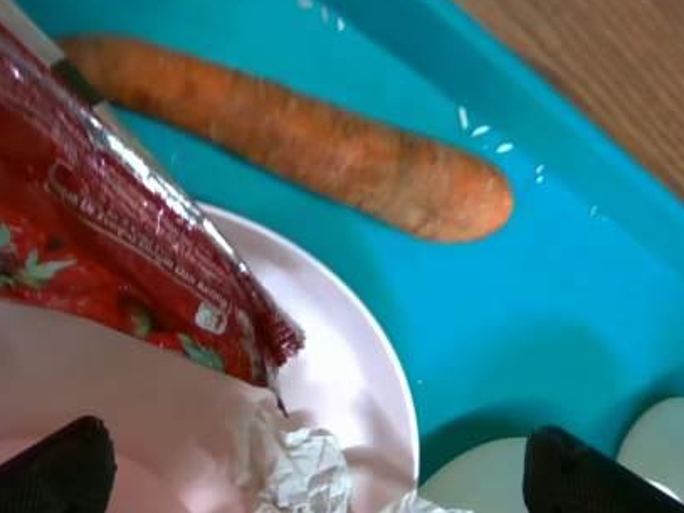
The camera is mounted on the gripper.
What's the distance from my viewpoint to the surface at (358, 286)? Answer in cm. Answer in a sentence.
The surface at (358, 286) sits 16.8 cm from the camera.
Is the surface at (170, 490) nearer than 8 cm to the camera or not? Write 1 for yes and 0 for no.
0
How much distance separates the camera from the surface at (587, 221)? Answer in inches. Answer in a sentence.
Along the camera's viewing axis, the surface at (587, 221) is 8.1 in out.
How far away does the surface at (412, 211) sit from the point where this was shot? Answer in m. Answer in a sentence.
The distance between the lens and the surface at (412, 211) is 0.141 m.
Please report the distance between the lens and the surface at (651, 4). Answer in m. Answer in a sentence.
Measured from the camera, the surface at (651, 4) is 0.197 m away.
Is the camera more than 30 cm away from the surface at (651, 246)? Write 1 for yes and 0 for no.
0
